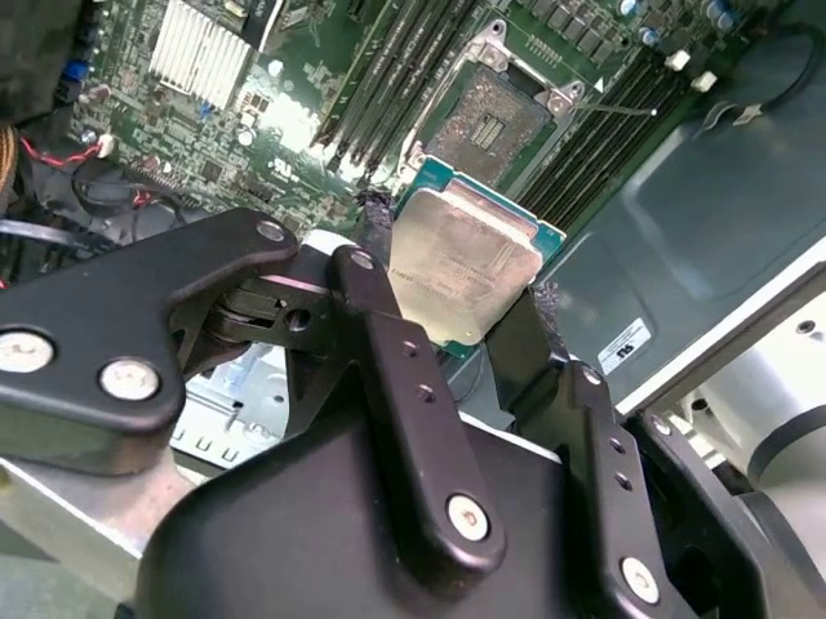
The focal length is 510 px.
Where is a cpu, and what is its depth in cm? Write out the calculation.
Position in the image: (461, 266)
Opposite edges: (393, 221), (517, 299)
Size in the image = sqrt((517 - 393)^2 + (299 - 221)^2) = 146 px
Real size: about 4.2 cm
Distance = focal length * real size / size in the image = 510 * 4.2 / 146 = 14.7 cm
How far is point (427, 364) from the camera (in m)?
0.085
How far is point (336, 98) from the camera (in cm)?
26.4
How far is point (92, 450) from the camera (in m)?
0.056
